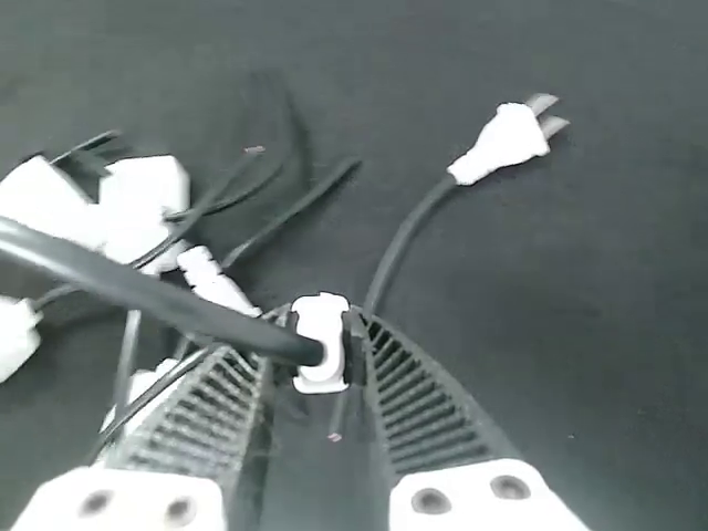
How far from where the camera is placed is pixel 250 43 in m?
0.264

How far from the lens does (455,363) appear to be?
0.696 feet

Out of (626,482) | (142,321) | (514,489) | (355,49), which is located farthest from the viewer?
(355,49)

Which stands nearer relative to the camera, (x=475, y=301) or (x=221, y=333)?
(x=221, y=333)

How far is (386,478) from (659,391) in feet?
0.566

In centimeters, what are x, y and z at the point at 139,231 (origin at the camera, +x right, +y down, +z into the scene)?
(-8.9, -1.1, 21.6)

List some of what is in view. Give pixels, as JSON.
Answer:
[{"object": "thick black cord", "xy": [243, 330]}]

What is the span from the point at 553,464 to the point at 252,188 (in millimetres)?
175

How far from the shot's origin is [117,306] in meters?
0.231

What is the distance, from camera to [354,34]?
26.1cm

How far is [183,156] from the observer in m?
0.249

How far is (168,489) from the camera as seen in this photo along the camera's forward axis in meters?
0.074

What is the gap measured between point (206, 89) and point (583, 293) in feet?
0.675

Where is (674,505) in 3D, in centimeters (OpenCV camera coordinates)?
(12.5, 9.5, 19.1)

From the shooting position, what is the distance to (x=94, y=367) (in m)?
0.224

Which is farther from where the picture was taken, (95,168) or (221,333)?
(95,168)

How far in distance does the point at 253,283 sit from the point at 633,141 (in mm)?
186

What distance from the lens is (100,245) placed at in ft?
0.711
